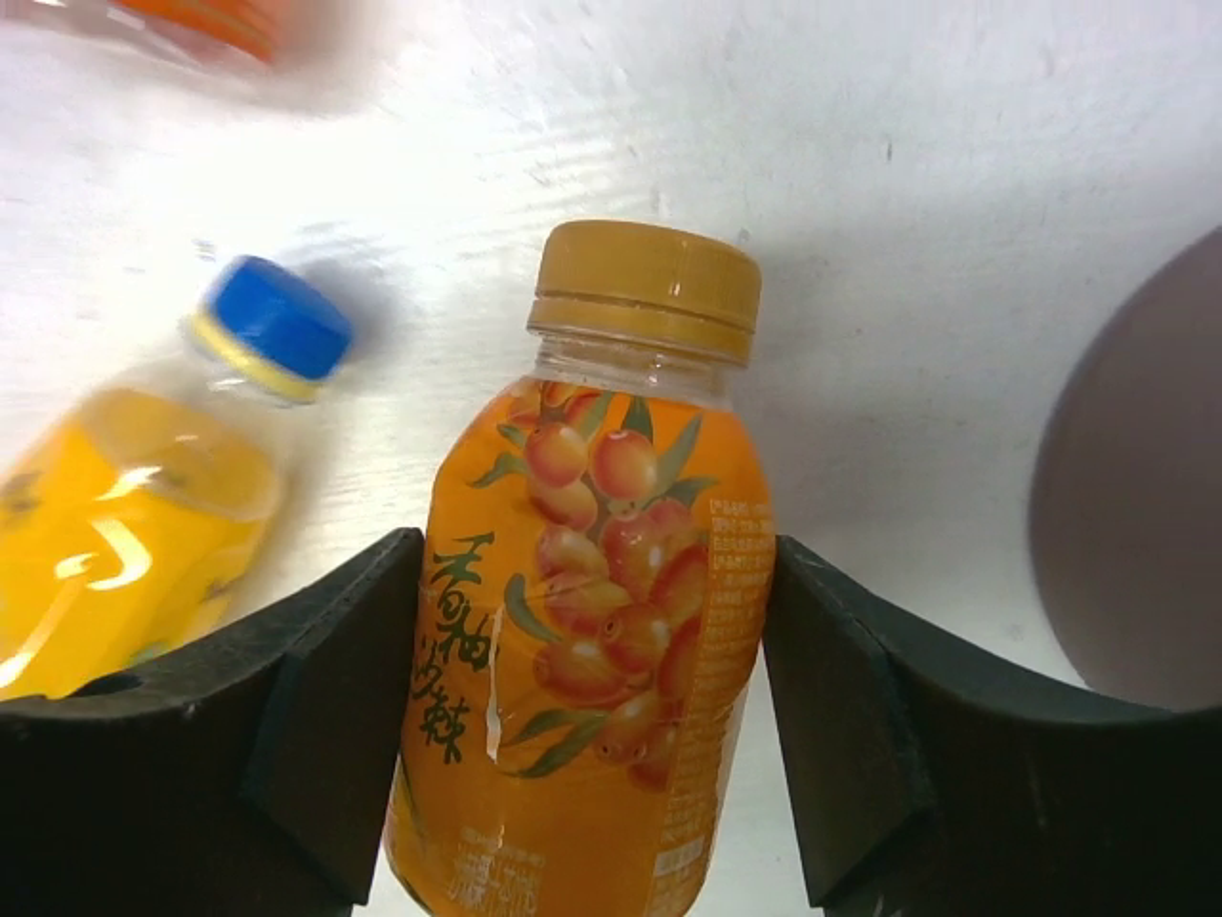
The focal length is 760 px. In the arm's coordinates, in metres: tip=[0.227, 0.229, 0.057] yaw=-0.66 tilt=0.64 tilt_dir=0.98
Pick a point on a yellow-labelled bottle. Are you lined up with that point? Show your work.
Yellow-labelled bottle: at (600, 549)
Spot straight below the gripper: (592, 550)
Gap right in the picture ≈ 0.004 m
Gap up in the picture ≈ 0.012 m
Picture right, in the arm's axes = (cos(yaw), sin(yaw)) = (cos(-0.66), sin(-0.66)) = (0.790, -0.613)
Picture up, in the arm's axes = (-sin(yaw), cos(yaw)) = (0.613, 0.790)
Move = gap right × picture right + gap up × picture up = 0.004 × (0.790, -0.613) + 0.012 × (0.613, 0.790) = (0.011, 0.007) m
New position = tip + move = (0.227, 0.229) + (0.011, 0.007) = (0.238, 0.236) m
Distance to move = √(0.011² + 0.007²) = 0.013 m
Lined up (within 0.02 m)? 0.013 < 0.02, so yes
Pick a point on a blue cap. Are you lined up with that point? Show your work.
Blue cap: at (260, 304)
Spot straight below the gripper: (592, 550)
Gap right in the picture ≈ -0.068 m
Gap up in the picture ≈ 0.047 m
Picture right, in the arm's axes = (cos(yaw), sin(yaw)) = (cos(-0.66), sin(-0.66)) = (0.790, -0.613)
Picture up, in the arm's axes = (-sin(yaw), cos(yaw)) = (0.613, 0.790)
Move = gap right × picture right + gap up × picture up = -0.068 × (0.790, -0.613) + 0.047 × (0.613, 0.790) = (-0.025, 0.079) m
New position = tip + move = (0.227, 0.229) + (-0.025, 0.079) = (0.202, 0.308) m
Distance to move = √((-0.025)² + 0.079²) = 0.083 m
Lined up (within 0.02 m)? 0.083 ≥ 0.02, so no
